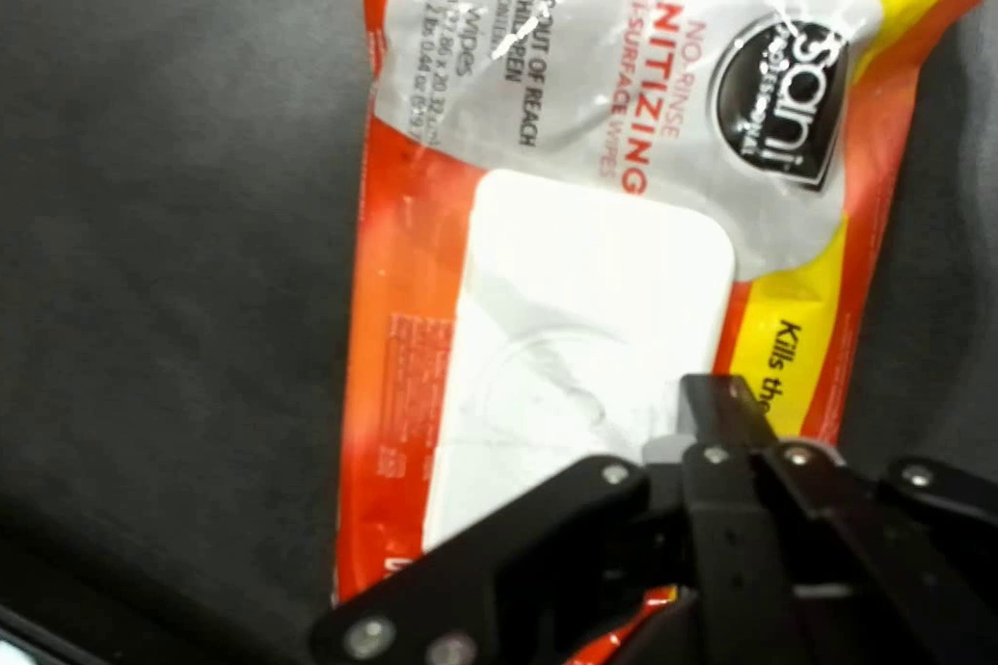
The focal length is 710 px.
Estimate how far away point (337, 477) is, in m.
0.245
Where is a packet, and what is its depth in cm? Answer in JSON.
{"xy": [712, 107], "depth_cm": 16.2}
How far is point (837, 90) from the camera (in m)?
0.158
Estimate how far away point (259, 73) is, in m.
0.213
